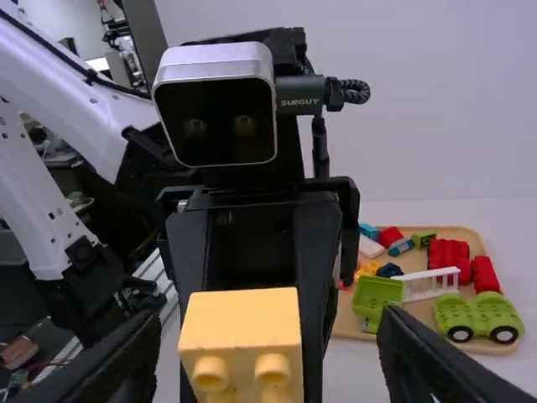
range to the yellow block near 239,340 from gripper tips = 1.5 centimetres
